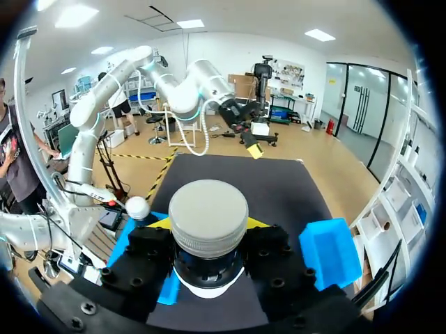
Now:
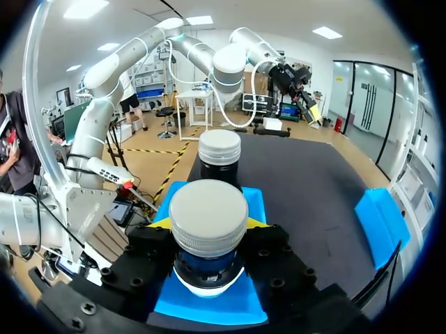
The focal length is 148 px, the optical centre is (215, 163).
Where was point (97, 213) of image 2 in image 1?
[91, 223]
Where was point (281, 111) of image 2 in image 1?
[272, 114]
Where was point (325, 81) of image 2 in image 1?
[317, 83]
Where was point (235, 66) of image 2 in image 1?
[186, 106]
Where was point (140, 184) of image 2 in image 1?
[130, 191]
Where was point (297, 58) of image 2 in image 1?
[289, 61]
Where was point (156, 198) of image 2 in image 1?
hidden
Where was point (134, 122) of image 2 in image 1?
[127, 127]
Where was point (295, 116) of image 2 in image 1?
[285, 119]
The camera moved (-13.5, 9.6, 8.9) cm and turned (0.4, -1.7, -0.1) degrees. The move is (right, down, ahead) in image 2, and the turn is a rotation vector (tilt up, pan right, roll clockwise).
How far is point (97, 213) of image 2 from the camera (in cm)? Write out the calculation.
Same point in image 1: (91, 223)
Lens distortion: too large to triangulate
Depth by eye ≈ 30.6 cm
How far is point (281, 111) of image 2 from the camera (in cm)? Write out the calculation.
Same point in image 1: (272, 114)
Lens distortion: too large to triangulate
Depth by eye ≈ 350.6 cm
